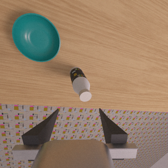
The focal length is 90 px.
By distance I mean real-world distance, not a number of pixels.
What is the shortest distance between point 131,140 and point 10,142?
2.518 m

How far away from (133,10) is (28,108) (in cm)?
133.2

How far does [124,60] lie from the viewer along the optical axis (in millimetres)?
379

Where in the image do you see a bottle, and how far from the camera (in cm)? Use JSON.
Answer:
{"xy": [80, 84], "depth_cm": 23.8}

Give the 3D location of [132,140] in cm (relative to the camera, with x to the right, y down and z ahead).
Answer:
(123.6, 142.6, 228.2)

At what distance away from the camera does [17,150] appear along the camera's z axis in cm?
8.4

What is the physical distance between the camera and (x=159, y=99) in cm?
57.3

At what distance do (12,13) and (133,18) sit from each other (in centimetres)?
36.9

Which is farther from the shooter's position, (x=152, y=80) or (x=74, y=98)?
(x=152, y=80)

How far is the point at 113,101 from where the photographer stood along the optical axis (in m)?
0.485

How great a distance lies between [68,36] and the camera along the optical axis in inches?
11.42

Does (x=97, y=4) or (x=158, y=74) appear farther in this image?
(x=158, y=74)

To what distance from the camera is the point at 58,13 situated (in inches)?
10.14

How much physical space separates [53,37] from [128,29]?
26.5cm

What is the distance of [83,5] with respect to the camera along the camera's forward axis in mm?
262

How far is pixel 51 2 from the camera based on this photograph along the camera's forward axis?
0.800ft

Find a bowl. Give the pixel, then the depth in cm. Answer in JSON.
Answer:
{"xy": [36, 37], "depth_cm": 27.0}

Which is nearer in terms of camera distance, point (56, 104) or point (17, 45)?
point (17, 45)

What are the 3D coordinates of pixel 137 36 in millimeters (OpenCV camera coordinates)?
(206, -180, 344)
